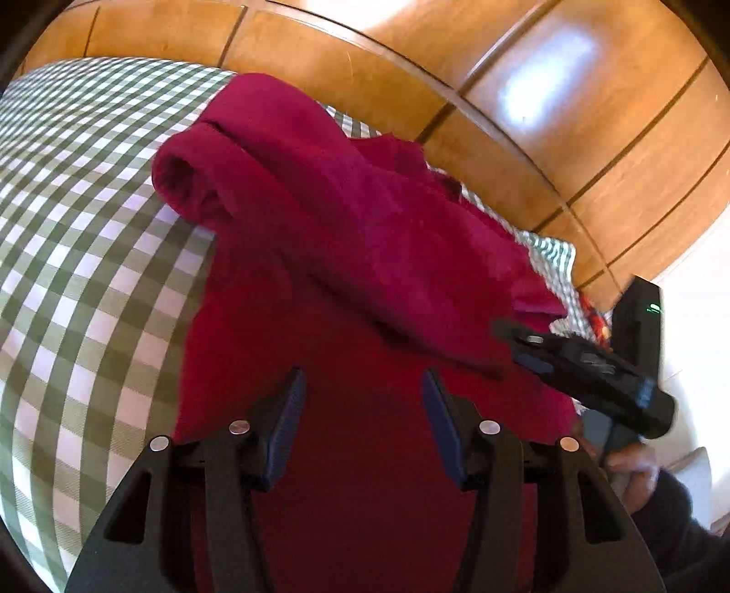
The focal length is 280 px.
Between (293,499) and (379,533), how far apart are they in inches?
1.97

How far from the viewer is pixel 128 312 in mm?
115

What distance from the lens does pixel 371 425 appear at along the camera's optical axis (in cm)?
14.4

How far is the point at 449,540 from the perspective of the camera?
119 mm

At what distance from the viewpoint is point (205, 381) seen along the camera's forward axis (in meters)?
0.12

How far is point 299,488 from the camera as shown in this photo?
108mm

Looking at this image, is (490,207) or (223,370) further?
(490,207)

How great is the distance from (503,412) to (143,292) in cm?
26.6

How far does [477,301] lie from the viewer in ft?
0.80

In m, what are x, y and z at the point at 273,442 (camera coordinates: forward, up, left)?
(0.070, -0.038, 0.026)

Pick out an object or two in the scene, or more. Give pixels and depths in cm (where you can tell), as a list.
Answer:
- green-and-white checked cloth (82, 228)
- dark red garment (342, 205): 17.3 cm

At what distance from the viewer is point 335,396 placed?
144 mm

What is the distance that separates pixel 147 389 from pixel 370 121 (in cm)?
53.4

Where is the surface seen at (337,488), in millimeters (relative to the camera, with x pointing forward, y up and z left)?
(116, -89, 13)

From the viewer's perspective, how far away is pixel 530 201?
576 mm

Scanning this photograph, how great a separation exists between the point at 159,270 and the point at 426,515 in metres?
0.21

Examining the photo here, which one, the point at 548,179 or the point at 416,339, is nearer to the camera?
the point at 416,339

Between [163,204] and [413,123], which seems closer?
[163,204]
